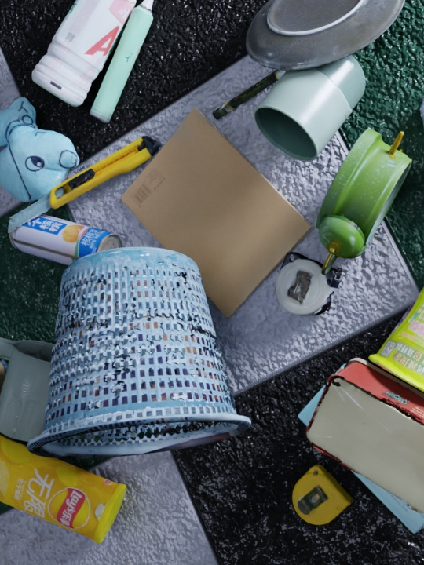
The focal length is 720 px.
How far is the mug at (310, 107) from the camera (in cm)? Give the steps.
Edge pixels: (351, 55), (278, 149)
Actual span ~ 12.9 cm
Span in the image = sqrt((351 - 278)**2 + (149 - 55)**2) = 119 px
Depth = focal length * actual span / span in the image = 720 * 12.9 / 119 = 78.1 cm
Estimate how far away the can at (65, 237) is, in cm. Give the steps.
Edge pixels: (27, 222), (120, 247)
Actual span ~ 12.0 cm
Span in the image = sqrt((120 - 27)**2 + (247 - 222)**2) = 96 px
Depth = focal length * actual span / span in the image = 720 * 12.0 / 96 = 90.0 cm
